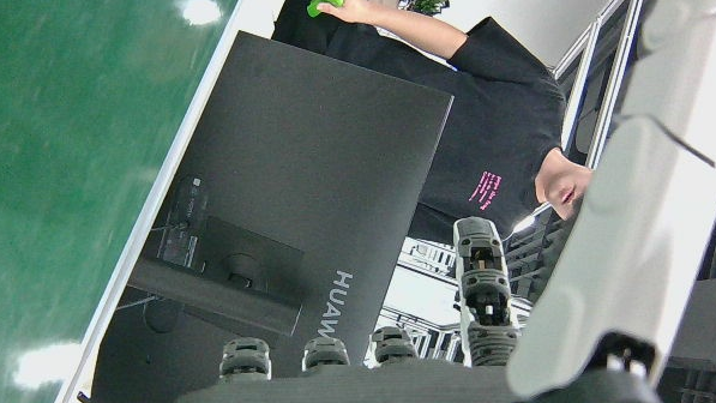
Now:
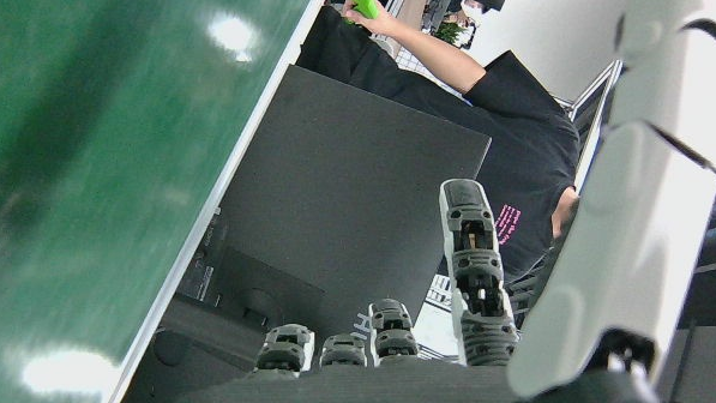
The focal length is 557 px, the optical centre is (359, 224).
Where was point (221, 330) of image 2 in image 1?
[207, 292]
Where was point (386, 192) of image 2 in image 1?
[357, 153]
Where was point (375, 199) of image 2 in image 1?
[347, 160]
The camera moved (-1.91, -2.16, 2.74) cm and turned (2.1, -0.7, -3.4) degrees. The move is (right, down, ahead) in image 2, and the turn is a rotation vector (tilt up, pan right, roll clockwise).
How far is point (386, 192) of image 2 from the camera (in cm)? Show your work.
Match in image 1: (357, 153)
Lens distortion: small
With the camera's turn undone = (357, 153) rotated by (-2.1, 0.7, 3.4) degrees = (367, 174)
Disparity in x = 367 - 386 = -19 px
Pixels from centre = 367 - 359 = 8 px
Depth = (focal length * move right - pixels from centre * move ahead) / disparity = (557 * (-1.91) - 8 * 2.74) / (-19) = (-1063.87 - 21.92) / (-19) = -1085.79 / (-19) = 57.1 cm
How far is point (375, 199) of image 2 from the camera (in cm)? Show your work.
Match in image 1: (347, 160)
Lens distortion: small
With the camera's turn undone = (347, 160) rotated by (-2.1, 0.7, 3.4) degrees = (357, 180)
Disparity in y = 180 - 199 = -19 px
Pixels from centre = 180 - 224 = -44 px
Depth = (focal length * move down - pixels from centre * move ahead) / disparity = (557 * (-2.16) - (-44) * 2.74) / (-19) = (-1203.12 - (-120.56)) / (-19) = -1082.56 / (-19) = 57.0 cm
